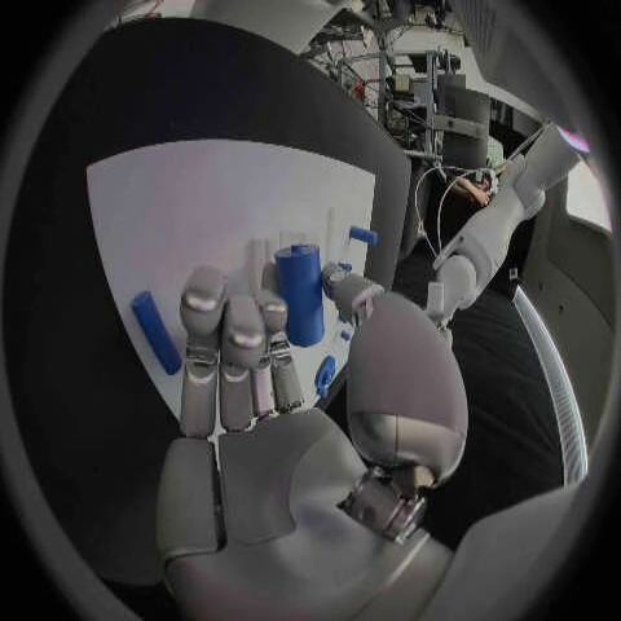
Q: How far away does the spot at pixel (x=154, y=388) sit from the point where this was shot? In millimeters, please. A rough figure will do. Number only.
A: 104
Q: Could you figure out which of the spot at pixel (x=167, y=343) and the spot at pixel (x=377, y=216) is farther away?
A: spot at pixel (x=377, y=216)
Q: What's the range from the camera to the spot at pixel (x=383, y=225)? In millimeters, please. A rough figure will do. Number only.
A: 413
Q: How far away does the spot at pixel (x=177, y=214) sit from the point where this was shot? In millimeters, please. A rough figure will do. Number only.
A: 91
Q: What depth does the camera see the spot at pixel (x=286, y=186) at? In millimeters, please. A rough figure will do. Number only.
A: 153
Q: What's the distance from my viewpoint to the spot at pixel (x=373, y=198)? In millimeters, please. A rough figure will do. Number only.
A: 312
